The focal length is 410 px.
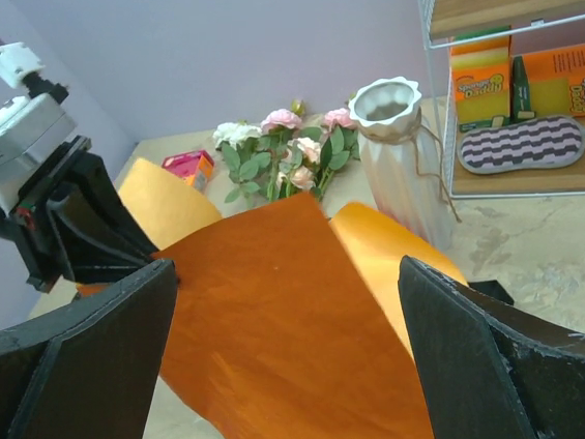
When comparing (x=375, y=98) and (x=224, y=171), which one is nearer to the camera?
(x=375, y=98)

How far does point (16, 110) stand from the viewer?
0.689 ft

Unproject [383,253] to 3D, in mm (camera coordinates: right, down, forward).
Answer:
(113, 42, 507)

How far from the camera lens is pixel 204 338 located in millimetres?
349

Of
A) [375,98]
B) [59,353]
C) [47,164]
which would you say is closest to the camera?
[59,353]

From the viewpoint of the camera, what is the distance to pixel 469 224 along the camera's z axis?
54.3cm

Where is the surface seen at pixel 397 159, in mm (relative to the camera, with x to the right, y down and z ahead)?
(102, -58, 399)

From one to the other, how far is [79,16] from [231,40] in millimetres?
320

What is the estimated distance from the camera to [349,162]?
699 mm

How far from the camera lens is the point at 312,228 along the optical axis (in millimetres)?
261

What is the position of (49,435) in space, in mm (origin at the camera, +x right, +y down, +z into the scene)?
(-43, 39, 72)

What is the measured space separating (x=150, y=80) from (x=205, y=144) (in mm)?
178

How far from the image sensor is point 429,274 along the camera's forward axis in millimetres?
121

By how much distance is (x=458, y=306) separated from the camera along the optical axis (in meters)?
0.097

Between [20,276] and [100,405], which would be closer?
[100,405]

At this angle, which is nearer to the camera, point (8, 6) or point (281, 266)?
point (281, 266)

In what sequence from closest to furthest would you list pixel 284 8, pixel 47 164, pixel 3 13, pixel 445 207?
pixel 47 164, pixel 445 207, pixel 284 8, pixel 3 13

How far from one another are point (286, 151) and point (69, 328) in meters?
0.606

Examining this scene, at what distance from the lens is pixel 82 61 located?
88.2 cm

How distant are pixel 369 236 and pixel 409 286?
381 mm

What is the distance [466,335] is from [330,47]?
2.238 feet

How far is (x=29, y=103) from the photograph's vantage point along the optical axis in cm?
21.3

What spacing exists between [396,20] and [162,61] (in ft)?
1.539
